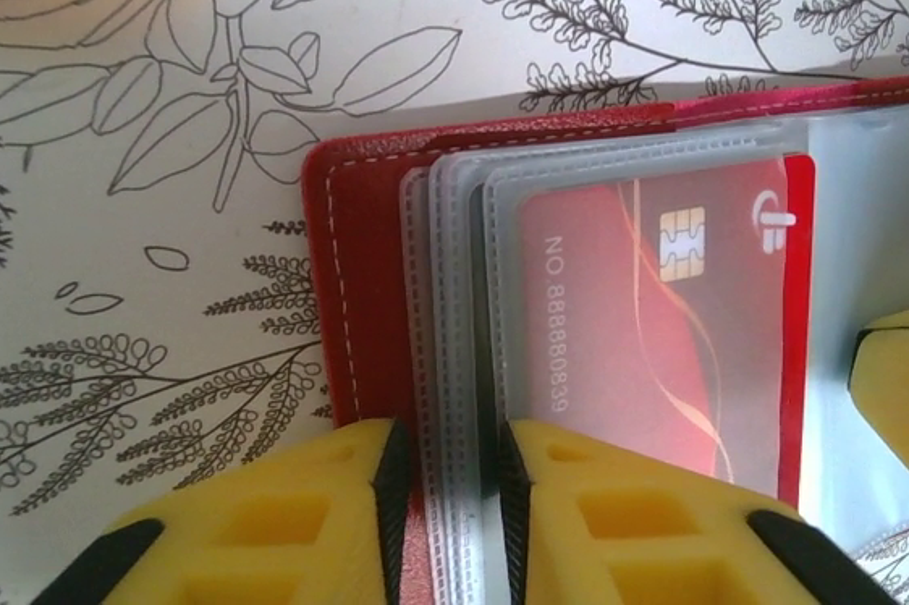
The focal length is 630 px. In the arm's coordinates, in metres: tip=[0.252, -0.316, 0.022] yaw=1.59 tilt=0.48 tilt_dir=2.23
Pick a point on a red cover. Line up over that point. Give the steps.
Red cover: at (351, 175)
Spot straight below the gripper: (454, 448)
Offset right in the image ≈ -0.013 m
Offset up in the image ≈ 0.041 m
Image right, in the arm's axes = (cos(yaw), sin(yaw)) = (cos(1.59), sin(1.59)) = (-0.019, 1.000)
Image up, in the arm's axes = (-sin(yaw), cos(yaw)) = (-1.000, -0.019)
Move = offset right * image right + offset up * image up = -0.013 * (-0.019, 1.000) + 0.041 * (-1.000, -0.019) = (-0.041, -0.014) m
Target = tip + move = (0.252, -0.316) + (-0.041, -0.014) = (0.211, -0.330) m
Distance to move = sqrt((-0.041)^2 + (-0.014)^2) = 0.043 m
Lined up before the move (within 0.02 m)? 0.043 >= 0.02, so no
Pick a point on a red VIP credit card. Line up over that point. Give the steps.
Red VIP credit card: at (668, 282)
Spot straight below the gripper: (454, 448)
Offset right in the image ≈ 0.035 m
Offset up in the image ≈ 0.022 m
Image right, in the arm's axes = (cos(yaw), sin(yaw)) = (cos(1.59), sin(1.59)) = (-0.019, 1.000)
Image up, in the arm's axes = (-sin(yaw), cos(yaw)) = (-1.000, -0.019)
Move = offset right * image right + offset up * image up = 0.035 * (-0.019, 1.000) + 0.022 * (-1.000, -0.019) = (-0.023, 0.035) m
Target = tip + move = (0.252, -0.316) + (-0.023, 0.035) = (0.229, -0.281) m
Distance to move = sqrt((-0.023)^2 + 0.035^2) = 0.042 m
Lined up before the move (within 0.02 m)? 0.042 >= 0.02, so no
